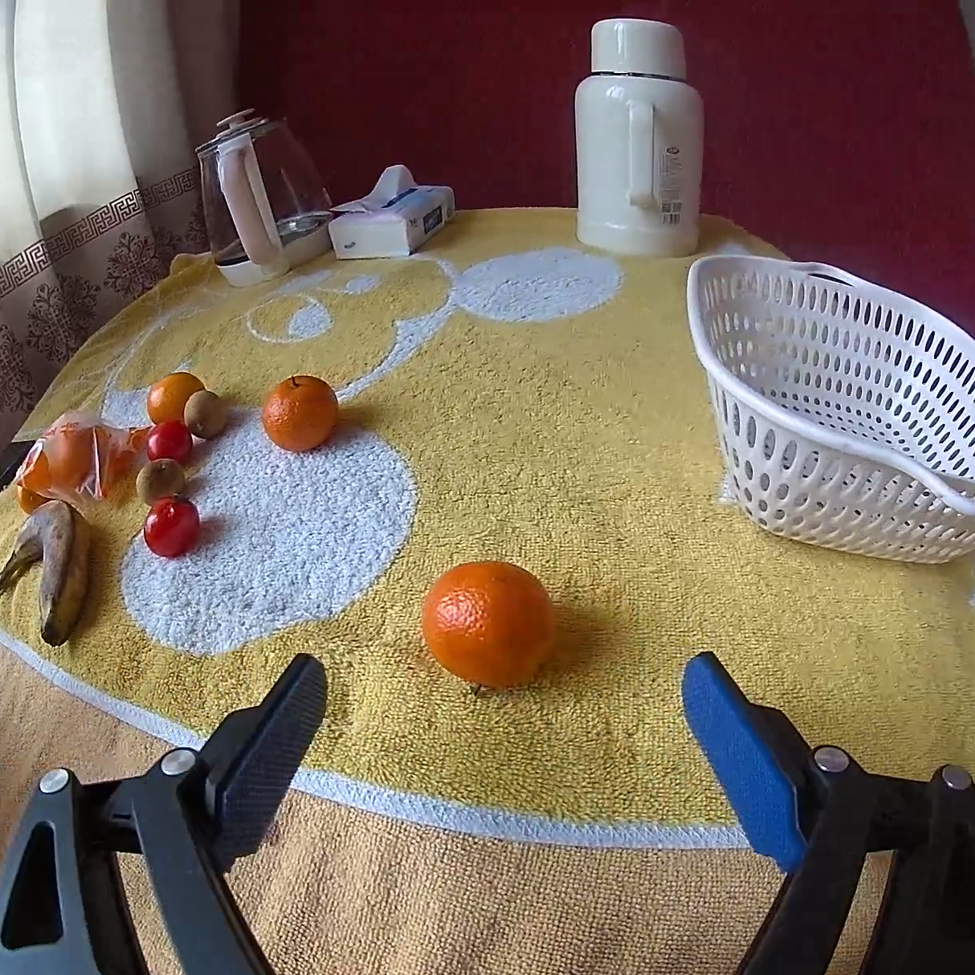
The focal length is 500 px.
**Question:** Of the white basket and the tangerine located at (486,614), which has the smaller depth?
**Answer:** Going with the tangerine.

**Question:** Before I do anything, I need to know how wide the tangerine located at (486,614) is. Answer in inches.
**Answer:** 1.5 in wide.

